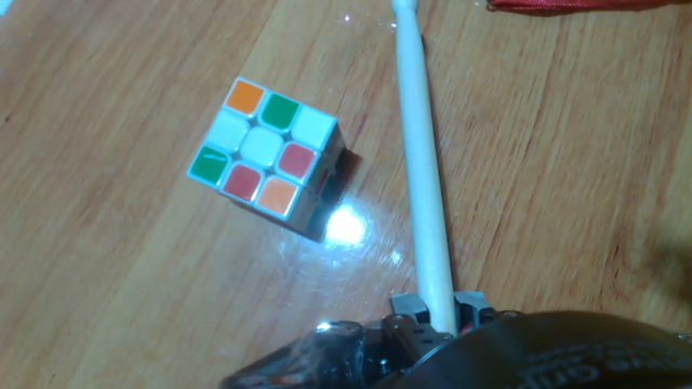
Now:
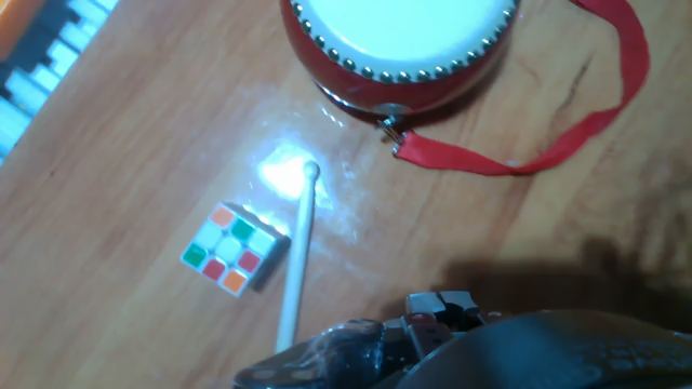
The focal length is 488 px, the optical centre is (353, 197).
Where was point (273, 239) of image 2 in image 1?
[331, 117]
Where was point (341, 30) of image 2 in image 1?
out of view
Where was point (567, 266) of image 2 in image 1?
out of view
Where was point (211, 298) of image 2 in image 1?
[248, 272]
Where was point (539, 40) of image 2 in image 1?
out of view
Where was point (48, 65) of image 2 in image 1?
out of view
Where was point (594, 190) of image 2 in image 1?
out of view
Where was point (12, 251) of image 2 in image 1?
out of view
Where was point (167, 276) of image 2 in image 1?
[174, 248]
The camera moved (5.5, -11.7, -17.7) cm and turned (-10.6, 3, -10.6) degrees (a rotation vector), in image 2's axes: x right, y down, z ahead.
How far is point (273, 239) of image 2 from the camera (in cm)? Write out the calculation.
Same point in image 1: (331, 117)
Lens distortion: small
Corrected for the turn = (331, 117) rotated by (10.6, -3, 10.6) degrees = (328, 15)
Parallax in y = 15 − 239 = -224 px
Pixels from centre = 15 − 197 = -182 px
Depth = (focal length × move down − pixels from centre × move ahead) / parallax = (488 × (-11.7) − (-182) × (-17.7)) / (-224) = (-5709.6 − 3221.4) / (-224) = -8931 / (-224) = 39.9 cm
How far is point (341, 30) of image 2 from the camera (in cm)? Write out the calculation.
Same point in image 1: out of view, so can't triangulate
Depth by eye ≈ 34.8 cm
